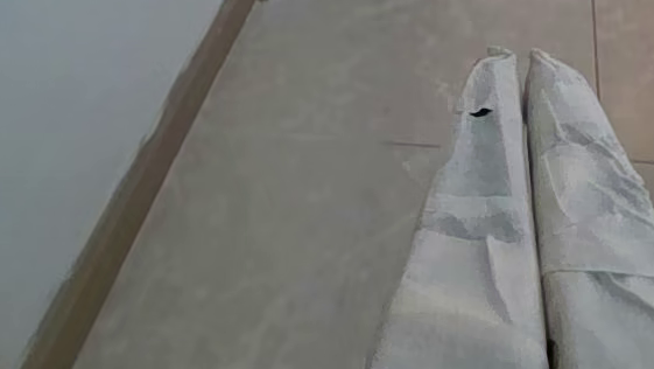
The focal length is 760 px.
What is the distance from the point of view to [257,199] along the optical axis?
1.051 metres

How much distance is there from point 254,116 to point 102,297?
0.343 meters

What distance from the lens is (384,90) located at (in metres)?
1.174

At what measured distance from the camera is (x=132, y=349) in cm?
92.1

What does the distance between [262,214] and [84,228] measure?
0.215 meters

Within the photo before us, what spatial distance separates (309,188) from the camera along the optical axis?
3.459 ft

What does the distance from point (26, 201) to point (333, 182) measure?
0.387 meters

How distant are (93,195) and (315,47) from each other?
46.4 centimetres

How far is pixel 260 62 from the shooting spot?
1250 millimetres

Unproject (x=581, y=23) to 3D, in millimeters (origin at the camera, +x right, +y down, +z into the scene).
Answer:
(438, -275, 1242)

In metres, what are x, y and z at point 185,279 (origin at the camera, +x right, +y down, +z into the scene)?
(-0.166, 0.113, 0.976)

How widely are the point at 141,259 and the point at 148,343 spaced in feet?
0.403

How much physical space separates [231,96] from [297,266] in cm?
34.7

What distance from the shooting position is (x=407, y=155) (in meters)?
1.076

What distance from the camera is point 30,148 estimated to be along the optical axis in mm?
825

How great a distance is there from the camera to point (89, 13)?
2.935 ft

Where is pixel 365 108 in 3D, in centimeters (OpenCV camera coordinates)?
(6.1, -11.7, 115.3)

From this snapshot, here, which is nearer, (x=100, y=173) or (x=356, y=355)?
(x=356, y=355)

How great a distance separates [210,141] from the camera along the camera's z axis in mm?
1134
